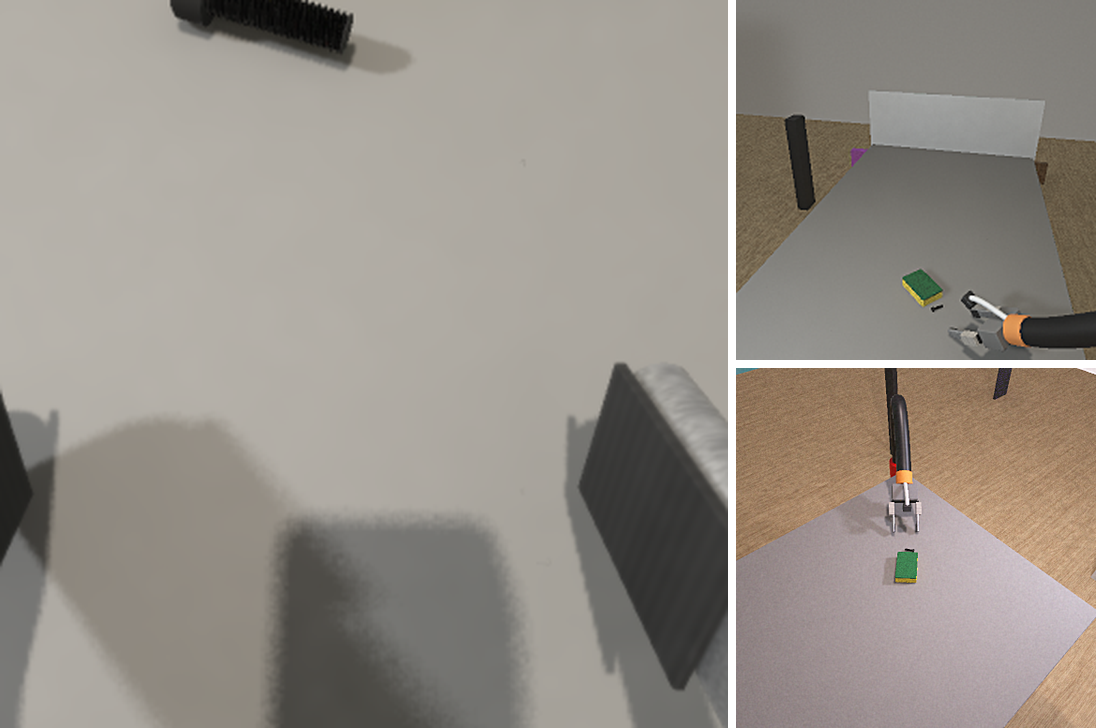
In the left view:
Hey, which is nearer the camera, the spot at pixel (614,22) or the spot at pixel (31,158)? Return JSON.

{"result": "spot at pixel (31,158)"}

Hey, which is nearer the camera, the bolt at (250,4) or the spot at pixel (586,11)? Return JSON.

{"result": "bolt at (250,4)"}

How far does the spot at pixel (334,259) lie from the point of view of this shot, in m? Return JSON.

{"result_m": 0.118}

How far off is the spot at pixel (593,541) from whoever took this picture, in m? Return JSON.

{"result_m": 0.110}

